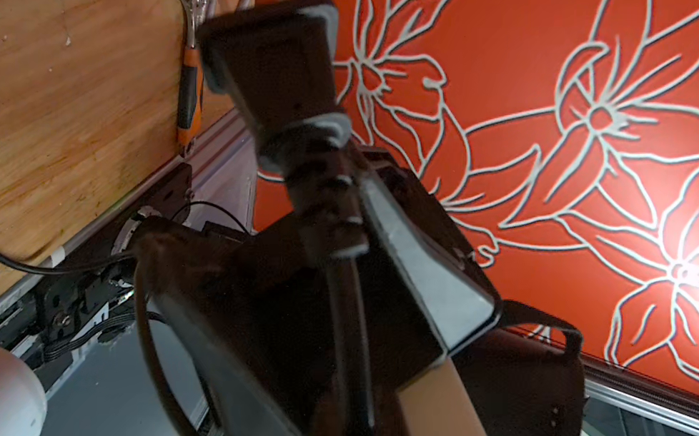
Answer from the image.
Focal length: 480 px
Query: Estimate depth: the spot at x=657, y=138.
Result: About 0.584 m.
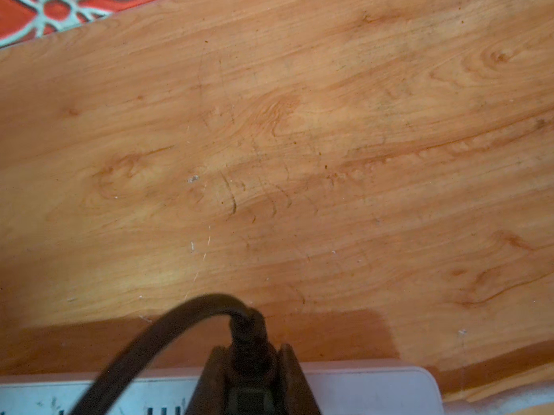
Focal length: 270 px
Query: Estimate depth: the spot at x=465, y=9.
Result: About 0.221 m.
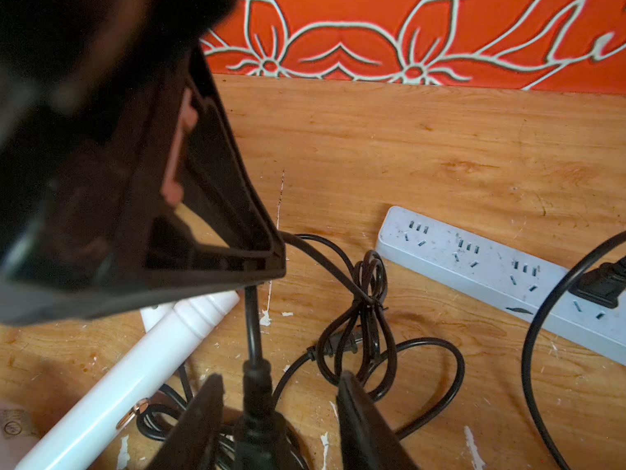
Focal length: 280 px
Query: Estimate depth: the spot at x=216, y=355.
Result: About 0.235 m.
